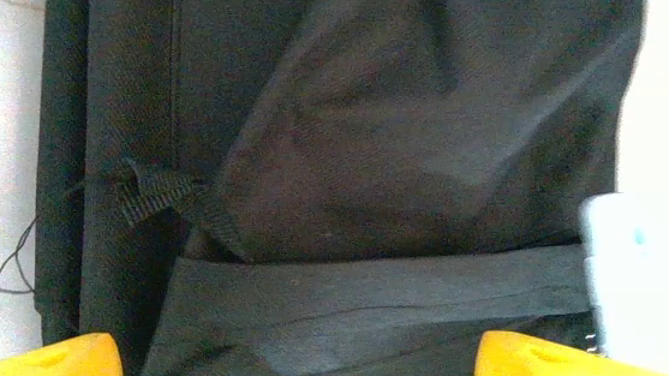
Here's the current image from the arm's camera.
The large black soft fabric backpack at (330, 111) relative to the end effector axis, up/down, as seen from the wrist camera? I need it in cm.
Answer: Up 2.8cm.
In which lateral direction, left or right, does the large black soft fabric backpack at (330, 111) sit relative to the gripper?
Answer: Right.
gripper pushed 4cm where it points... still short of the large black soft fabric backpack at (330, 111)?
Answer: Yep.
